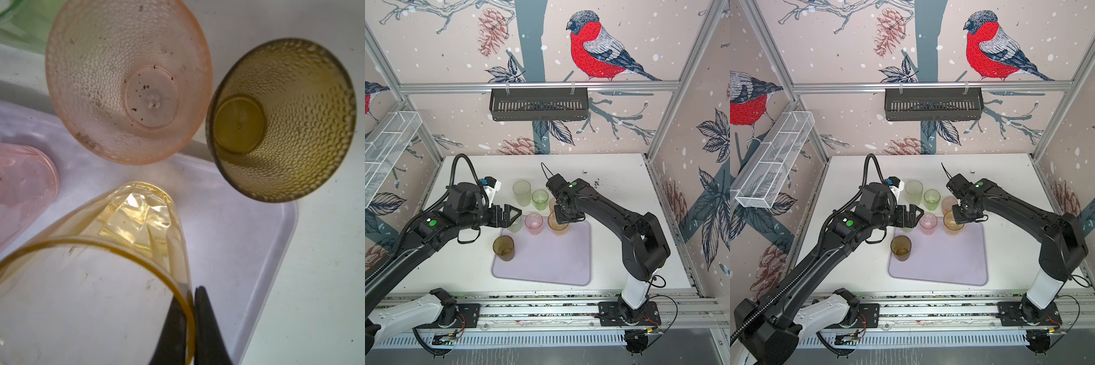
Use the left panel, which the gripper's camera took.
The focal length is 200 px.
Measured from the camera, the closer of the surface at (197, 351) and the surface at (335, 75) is the surface at (197, 351).
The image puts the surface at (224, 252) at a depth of 19.9 cm.
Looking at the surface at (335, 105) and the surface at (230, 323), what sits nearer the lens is the surface at (335, 105).
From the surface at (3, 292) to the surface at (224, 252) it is 16.1 cm.
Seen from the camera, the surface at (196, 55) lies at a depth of 9.7 cm.
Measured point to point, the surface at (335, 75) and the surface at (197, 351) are 12.2 cm apart.
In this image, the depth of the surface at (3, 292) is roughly 8.7 cm.
